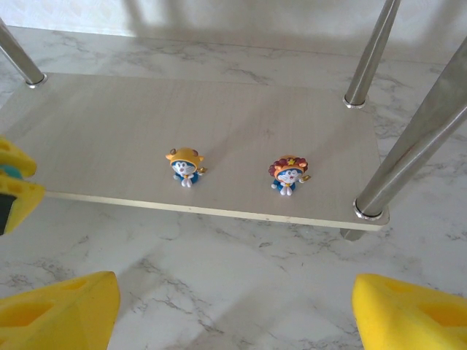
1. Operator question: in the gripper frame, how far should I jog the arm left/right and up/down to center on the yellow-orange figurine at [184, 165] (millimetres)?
Left: 51mm / down: 38mm
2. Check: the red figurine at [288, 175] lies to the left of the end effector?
Nope
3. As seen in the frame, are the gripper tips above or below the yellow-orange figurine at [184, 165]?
Below
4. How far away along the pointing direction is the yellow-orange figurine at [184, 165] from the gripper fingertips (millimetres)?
197mm
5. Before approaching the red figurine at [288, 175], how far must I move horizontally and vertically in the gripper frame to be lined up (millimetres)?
Right: 51mm / down: 43mm
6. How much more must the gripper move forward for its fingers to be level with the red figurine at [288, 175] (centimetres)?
18.6cm
